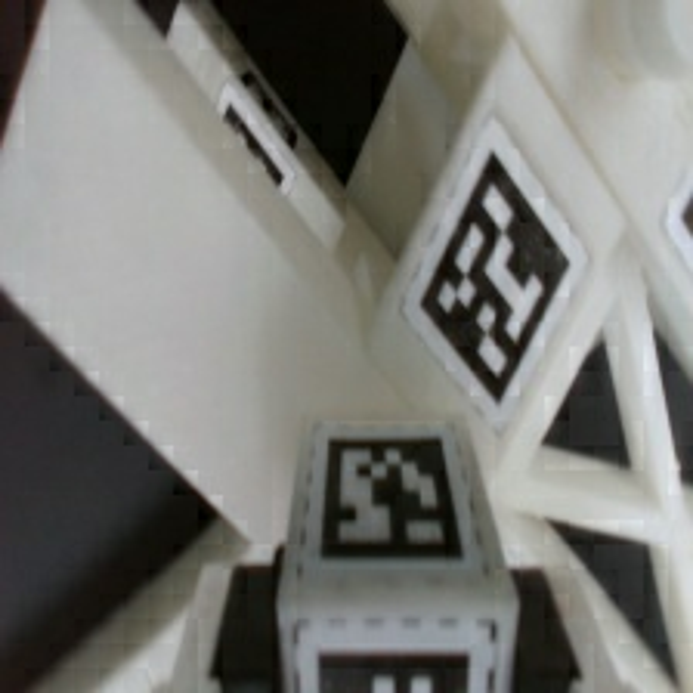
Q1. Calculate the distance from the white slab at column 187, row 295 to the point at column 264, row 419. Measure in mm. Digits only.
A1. 20

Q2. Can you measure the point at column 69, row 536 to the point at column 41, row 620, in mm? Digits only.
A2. 25

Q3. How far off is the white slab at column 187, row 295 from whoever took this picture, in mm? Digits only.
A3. 90

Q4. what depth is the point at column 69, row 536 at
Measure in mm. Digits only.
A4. 198

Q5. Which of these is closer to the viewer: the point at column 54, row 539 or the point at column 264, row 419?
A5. point at column 264, row 419

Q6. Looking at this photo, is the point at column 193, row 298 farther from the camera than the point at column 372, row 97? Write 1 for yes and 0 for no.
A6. 0

